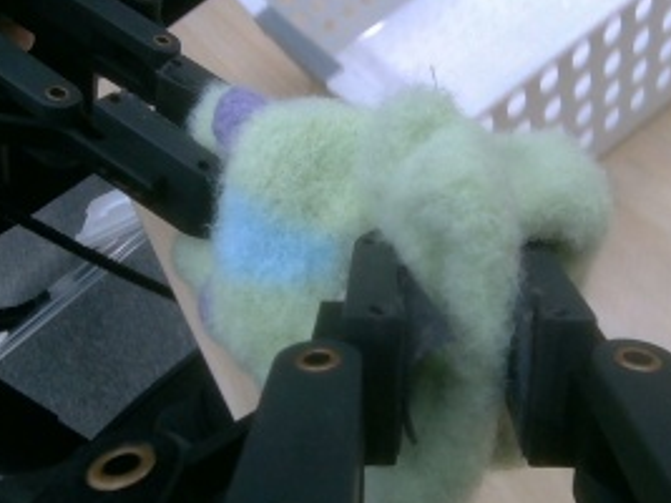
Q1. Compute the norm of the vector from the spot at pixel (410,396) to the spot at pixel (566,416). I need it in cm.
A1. 2.3 cm

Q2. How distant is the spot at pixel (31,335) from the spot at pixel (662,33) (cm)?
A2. 152.3 cm

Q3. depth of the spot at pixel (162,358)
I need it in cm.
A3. 119.0 cm

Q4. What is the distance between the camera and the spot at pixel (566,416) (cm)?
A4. 7.2 cm

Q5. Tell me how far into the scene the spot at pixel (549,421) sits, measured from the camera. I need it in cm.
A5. 7.3 cm

